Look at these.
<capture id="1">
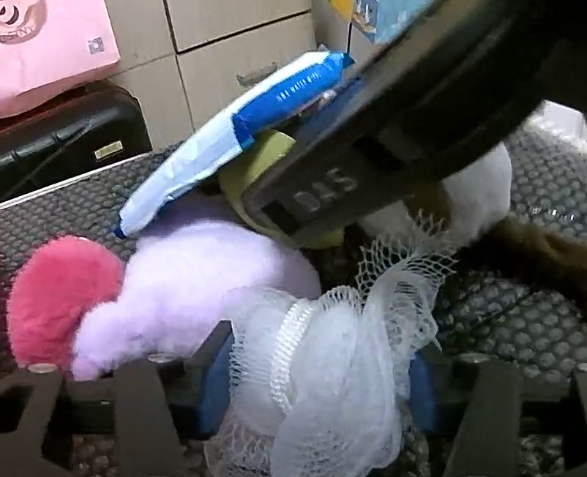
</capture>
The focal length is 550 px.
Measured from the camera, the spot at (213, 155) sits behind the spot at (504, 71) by 12 centimeters.
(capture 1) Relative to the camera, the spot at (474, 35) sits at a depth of 8 centimeters.
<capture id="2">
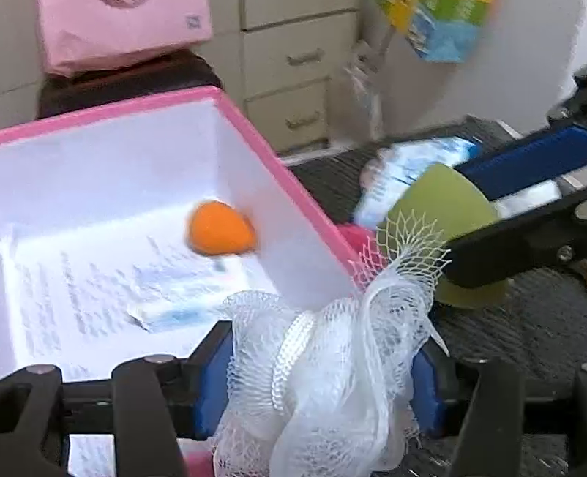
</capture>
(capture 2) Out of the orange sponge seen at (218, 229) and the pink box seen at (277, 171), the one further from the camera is the orange sponge.
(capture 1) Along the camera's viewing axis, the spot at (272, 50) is 119 centimeters out.
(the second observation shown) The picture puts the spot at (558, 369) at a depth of 36 centimeters.
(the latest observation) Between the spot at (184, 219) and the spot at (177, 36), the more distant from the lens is the spot at (177, 36).
